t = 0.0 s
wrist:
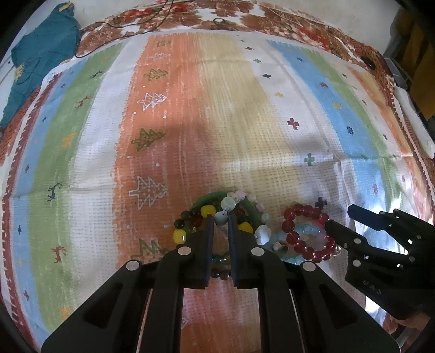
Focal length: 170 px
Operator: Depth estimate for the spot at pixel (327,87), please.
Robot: 27.1 cm
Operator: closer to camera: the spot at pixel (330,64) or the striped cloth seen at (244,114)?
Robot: the striped cloth seen at (244,114)
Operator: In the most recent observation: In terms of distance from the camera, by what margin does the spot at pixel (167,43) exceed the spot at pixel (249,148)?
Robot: 8.3 cm
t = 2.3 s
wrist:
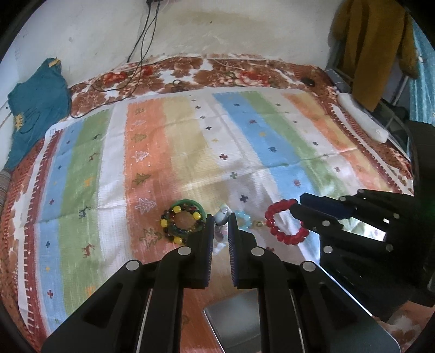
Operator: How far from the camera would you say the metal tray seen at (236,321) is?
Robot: 14.7 cm
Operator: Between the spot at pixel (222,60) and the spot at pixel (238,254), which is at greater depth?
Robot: the spot at pixel (222,60)
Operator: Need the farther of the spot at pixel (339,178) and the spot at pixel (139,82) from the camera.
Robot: the spot at pixel (139,82)
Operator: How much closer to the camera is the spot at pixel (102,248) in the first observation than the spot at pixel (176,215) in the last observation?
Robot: 16.5 cm
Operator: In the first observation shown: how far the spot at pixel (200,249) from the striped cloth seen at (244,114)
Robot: 17.8 cm
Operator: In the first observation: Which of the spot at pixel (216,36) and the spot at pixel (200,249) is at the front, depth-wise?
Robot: the spot at pixel (200,249)
